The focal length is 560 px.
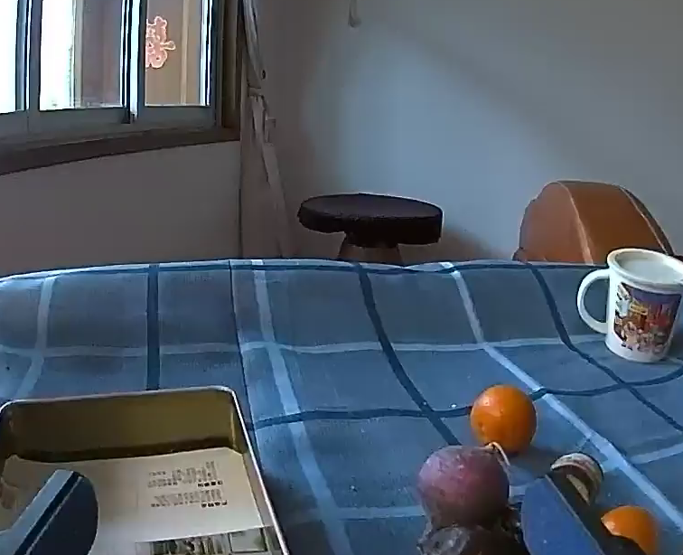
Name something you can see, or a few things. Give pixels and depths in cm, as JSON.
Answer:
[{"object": "open pink tin", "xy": [120, 409], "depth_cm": 31.7}]

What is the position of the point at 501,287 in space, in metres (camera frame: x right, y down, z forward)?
(0.174, 0.010, 0.585)

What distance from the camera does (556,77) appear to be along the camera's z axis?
237.1 centimetres

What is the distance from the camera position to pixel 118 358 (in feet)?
1.447

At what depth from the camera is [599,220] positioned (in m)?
1.449

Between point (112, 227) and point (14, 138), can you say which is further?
point (112, 227)

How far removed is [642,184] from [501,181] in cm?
70.9

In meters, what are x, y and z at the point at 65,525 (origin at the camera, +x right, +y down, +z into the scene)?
(-0.054, 0.048, 0.091)

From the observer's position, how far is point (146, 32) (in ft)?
6.361

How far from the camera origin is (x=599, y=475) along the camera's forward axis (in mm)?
293

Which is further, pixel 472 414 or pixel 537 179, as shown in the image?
pixel 537 179

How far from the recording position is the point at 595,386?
1.525ft

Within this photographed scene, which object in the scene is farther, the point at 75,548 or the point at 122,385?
the point at 122,385

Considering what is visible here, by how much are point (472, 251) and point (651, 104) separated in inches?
46.38

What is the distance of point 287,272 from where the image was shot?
0.547 metres

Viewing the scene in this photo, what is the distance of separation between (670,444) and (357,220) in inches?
75.78

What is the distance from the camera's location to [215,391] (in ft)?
1.084

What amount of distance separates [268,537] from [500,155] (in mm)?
2533
